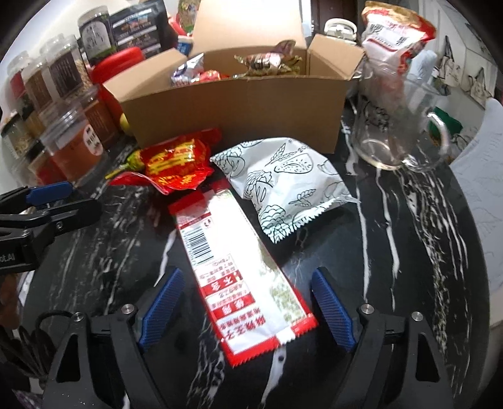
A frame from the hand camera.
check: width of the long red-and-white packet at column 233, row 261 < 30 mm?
no
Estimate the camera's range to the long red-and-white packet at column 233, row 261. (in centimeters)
12.6 cm
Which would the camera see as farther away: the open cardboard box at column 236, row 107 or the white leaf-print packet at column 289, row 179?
the open cardboard box
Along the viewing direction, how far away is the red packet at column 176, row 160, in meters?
0.160 m
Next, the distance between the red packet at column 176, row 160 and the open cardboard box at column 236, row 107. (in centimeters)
7.2 cm
